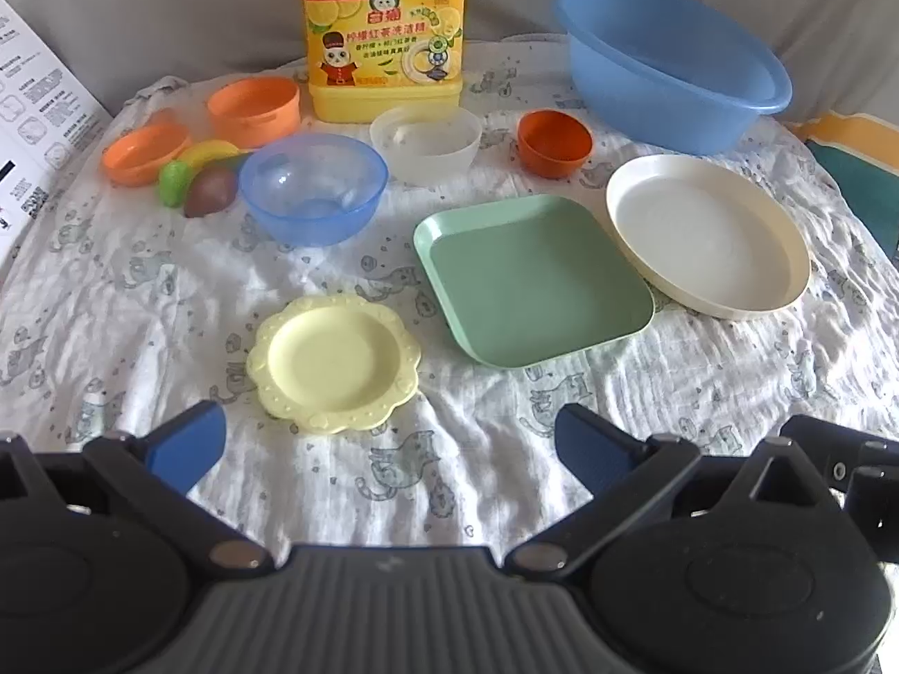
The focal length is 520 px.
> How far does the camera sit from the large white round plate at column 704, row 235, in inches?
14.4 in
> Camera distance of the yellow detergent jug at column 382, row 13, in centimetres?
40.8 cm
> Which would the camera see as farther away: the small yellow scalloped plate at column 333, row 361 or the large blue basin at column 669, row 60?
the large blue basin
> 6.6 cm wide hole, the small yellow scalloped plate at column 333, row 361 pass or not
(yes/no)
no
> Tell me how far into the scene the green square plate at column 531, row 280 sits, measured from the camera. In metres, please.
0.341 m
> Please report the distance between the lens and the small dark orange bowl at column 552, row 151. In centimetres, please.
43.2 cm
